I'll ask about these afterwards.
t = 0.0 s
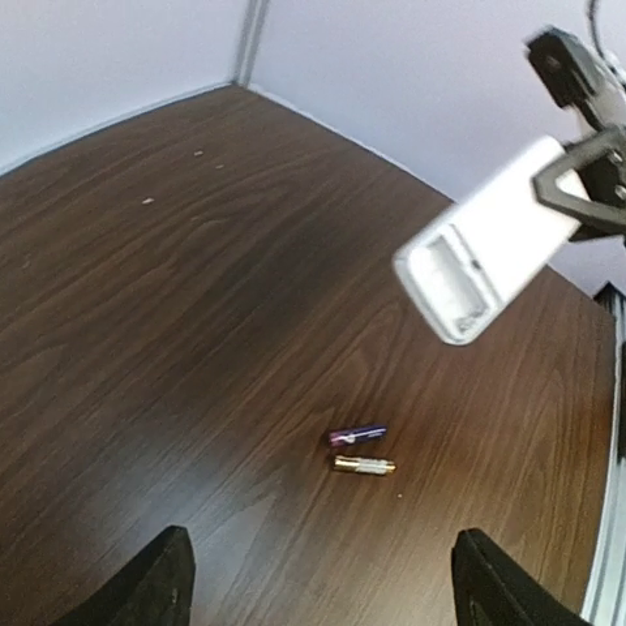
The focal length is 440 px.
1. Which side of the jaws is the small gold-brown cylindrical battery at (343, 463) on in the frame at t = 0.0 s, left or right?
right
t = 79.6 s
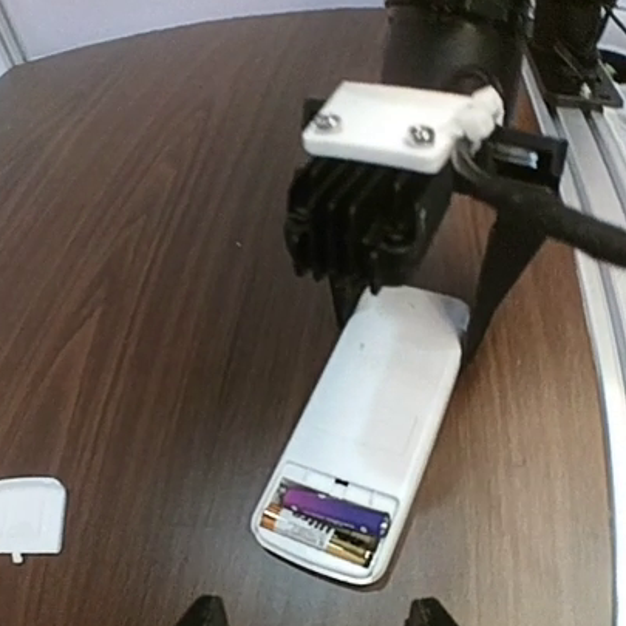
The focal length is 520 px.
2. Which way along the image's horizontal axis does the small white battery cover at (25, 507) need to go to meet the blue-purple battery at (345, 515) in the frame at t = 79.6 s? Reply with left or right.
right
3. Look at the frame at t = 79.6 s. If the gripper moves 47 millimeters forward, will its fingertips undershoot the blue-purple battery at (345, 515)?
yep
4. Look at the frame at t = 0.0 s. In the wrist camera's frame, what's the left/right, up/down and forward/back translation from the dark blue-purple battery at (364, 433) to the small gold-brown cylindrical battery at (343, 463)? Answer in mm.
16 millimeters left, then 17 millimeters down, then 17 millimeters back
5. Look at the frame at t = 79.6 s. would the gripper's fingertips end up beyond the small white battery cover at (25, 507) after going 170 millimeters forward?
yep
